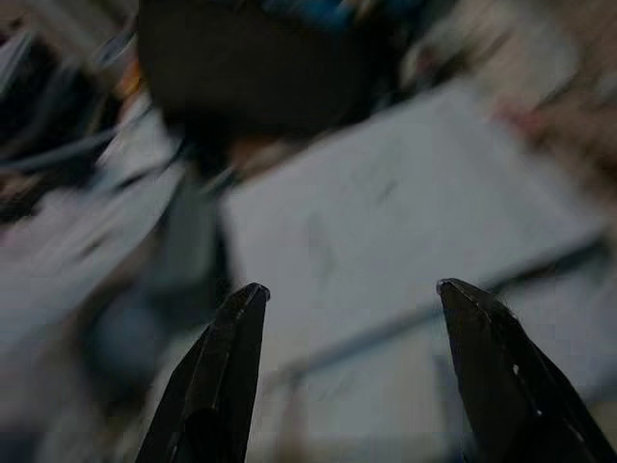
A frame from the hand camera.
1. Can you tell me which is farther away, point 424,76 or point 546,407?
point 424,76
2. Do you think point 417,369 or point 210,78 is closer to the camera?
point 417,369
3. If I'm looking through this camera, how far away is point 532,59, in millimetres? Just the number.
200
4. Please tell me the depth of point 100,373 as seen from the camera. Measure in millimetres. Just the number.
195
5. Tell me the distance between the camera and point 211,27. Measure in millimetres. Just the number.
253
